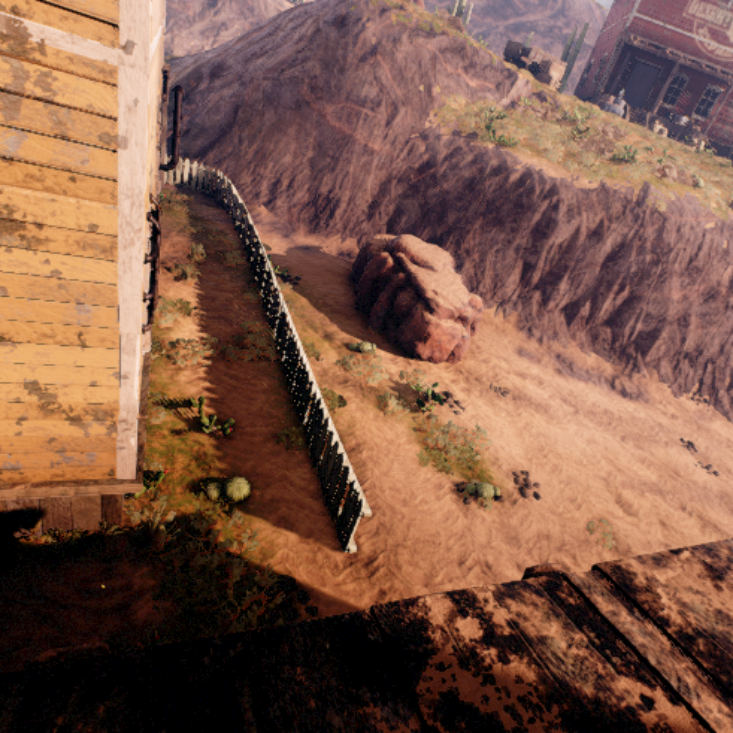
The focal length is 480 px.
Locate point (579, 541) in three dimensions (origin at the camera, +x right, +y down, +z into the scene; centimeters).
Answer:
(365, 299, 781)

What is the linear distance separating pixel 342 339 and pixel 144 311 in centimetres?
615

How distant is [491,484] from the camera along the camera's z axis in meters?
8.45

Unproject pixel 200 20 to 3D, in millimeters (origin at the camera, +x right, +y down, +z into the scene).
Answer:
(-12613, -26672, 38705)

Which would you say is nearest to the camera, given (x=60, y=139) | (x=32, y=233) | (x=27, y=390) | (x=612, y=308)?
(x=60, y=139)

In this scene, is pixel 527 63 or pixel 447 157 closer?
pixel 447 157

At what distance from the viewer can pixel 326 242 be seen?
56.2ft

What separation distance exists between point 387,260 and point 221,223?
6618mm

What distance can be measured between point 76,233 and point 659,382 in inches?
604

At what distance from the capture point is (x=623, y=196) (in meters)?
15.8

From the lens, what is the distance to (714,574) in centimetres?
243

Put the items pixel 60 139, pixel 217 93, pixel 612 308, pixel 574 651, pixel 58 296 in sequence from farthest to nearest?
pixel 217 93, pixel 612 308, pixel 58 296, pixel 60 139, pixel 574 651

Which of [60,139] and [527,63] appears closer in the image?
[60,139]

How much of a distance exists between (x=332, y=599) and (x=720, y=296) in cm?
1554

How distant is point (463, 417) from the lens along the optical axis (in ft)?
33.2

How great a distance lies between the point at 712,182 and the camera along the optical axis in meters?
17.8

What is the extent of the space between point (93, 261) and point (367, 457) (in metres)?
5.32

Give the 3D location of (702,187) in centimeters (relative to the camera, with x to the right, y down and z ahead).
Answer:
(1220, -647, 1663)

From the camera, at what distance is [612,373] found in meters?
14.2

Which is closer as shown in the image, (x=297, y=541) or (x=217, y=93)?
(x=297, y=541)

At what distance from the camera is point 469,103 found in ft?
68.0

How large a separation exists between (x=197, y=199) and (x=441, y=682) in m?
18.4

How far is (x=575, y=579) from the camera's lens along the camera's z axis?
2.20 metres
